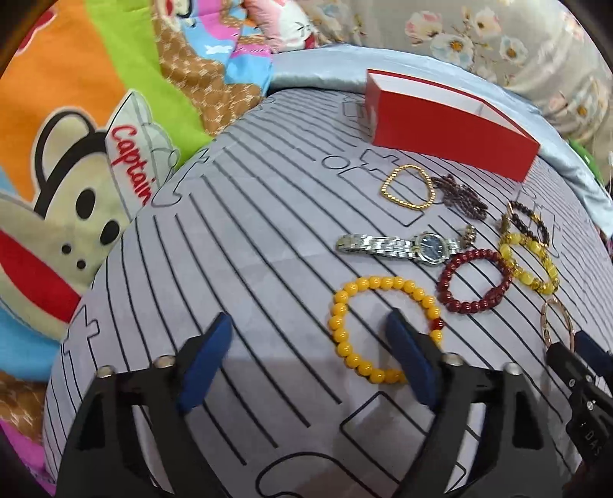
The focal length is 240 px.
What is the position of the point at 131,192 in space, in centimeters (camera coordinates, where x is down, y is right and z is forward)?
(-5.3, -16.5, 17.3)

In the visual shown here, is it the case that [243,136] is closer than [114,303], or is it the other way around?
[114,303]

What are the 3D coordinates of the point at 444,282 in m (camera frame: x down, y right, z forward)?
(0.021, 0.086, 0.128)

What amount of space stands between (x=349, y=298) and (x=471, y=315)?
0.082 m

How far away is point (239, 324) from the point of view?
4.69 inches

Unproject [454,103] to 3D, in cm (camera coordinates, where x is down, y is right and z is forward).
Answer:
(-25.8, 26.2, 29.8)

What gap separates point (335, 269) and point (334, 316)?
0.109 feet

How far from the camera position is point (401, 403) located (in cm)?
9.1

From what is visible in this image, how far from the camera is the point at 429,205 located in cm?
17.2

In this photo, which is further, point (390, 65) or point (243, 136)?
point (390, 65)

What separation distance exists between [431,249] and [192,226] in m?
0.171

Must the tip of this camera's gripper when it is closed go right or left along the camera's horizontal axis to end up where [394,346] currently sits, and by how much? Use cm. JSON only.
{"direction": "right", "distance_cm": 4.3}

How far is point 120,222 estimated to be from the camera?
0.542 ft

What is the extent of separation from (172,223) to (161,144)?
99 millimetres

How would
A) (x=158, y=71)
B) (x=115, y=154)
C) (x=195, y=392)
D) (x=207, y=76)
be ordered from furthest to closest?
(x=207, y=76), (x=158, y=71), (x=115, y=154), (x=195, y=392)

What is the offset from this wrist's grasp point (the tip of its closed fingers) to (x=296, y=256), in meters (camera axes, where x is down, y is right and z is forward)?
(-0.030, -0.006, 0.016)

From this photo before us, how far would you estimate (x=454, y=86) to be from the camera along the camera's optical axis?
456 millimetres

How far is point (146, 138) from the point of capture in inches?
6.71

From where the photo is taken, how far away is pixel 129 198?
171 mm

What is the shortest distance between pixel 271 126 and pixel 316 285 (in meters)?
0.225

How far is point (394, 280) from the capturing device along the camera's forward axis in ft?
0.430

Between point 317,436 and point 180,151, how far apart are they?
27.9cm

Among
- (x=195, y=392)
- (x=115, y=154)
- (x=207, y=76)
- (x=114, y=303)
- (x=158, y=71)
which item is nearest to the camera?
(x=195, y=392)

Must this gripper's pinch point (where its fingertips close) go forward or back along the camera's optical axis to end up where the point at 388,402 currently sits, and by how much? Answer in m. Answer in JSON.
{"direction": "back", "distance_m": 0.038}

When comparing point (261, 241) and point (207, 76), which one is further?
point (207, 76)

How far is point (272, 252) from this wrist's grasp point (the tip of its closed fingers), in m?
0.043

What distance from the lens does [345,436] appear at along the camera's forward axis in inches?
3.27
